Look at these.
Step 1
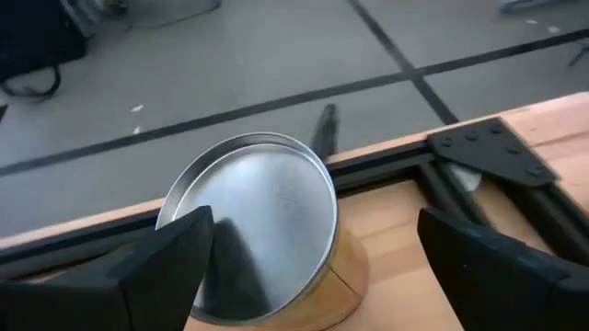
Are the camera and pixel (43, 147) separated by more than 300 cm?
no

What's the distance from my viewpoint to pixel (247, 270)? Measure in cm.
10.2 cm

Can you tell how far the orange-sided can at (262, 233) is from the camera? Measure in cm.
10.6 cm

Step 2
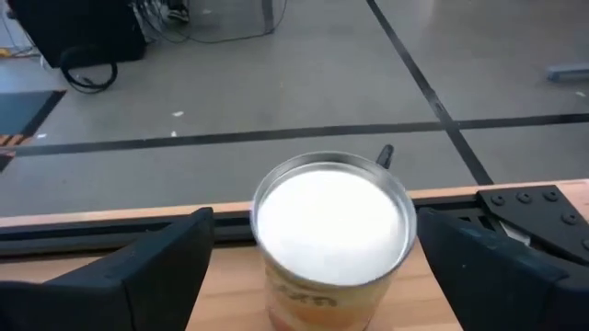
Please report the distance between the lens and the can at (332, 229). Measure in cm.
12.5 cm

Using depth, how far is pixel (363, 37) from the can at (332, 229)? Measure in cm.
246.3 cm

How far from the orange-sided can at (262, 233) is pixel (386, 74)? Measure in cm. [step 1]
165.3 cm

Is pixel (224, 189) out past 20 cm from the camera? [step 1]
no

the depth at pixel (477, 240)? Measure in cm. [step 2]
7.8 cm

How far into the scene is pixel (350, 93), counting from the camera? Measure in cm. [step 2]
181.1 cm

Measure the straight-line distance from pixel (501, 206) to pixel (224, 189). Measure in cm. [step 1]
18.7 cm

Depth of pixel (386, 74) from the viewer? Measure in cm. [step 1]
159.0 cm

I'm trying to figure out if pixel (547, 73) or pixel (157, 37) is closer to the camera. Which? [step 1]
pixel (547, 73)

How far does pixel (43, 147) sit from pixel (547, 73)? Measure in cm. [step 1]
257.0 cm

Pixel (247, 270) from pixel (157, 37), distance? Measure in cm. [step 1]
227.7 cm

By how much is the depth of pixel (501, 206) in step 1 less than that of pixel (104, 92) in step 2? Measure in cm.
169.6 cm

